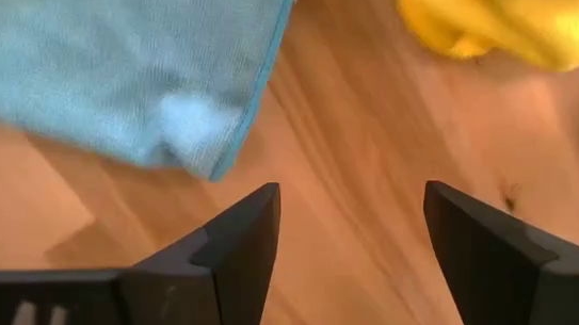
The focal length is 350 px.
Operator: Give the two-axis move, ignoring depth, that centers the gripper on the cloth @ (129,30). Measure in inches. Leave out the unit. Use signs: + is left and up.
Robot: [3.7, 1.8]
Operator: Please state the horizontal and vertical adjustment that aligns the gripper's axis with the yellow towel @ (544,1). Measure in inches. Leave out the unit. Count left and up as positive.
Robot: [-3.1, 2.3]
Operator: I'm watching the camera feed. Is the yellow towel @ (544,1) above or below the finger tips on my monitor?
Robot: above
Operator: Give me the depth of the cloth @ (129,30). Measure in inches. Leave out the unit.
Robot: 5.9
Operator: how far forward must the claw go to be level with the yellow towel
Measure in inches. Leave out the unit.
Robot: 2.1
